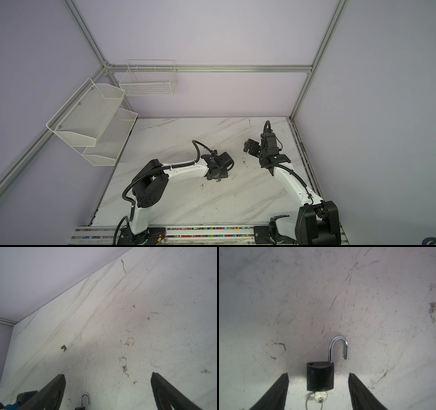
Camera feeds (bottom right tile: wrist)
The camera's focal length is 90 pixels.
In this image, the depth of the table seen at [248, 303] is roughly 9.0 cm.
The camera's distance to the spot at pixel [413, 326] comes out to 13.6 cm.
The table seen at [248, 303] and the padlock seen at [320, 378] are 10.6 cm apart.
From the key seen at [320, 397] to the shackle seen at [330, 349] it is 6.0 cm.
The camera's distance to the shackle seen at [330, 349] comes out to 11.5 cm.
